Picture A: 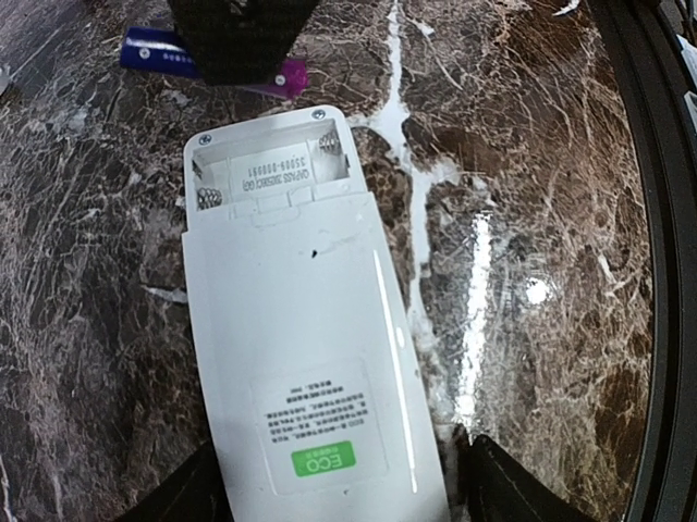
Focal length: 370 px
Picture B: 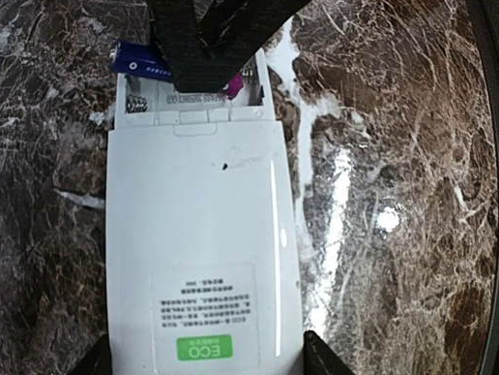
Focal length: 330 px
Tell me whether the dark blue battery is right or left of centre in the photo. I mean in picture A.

left

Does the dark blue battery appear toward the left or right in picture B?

left

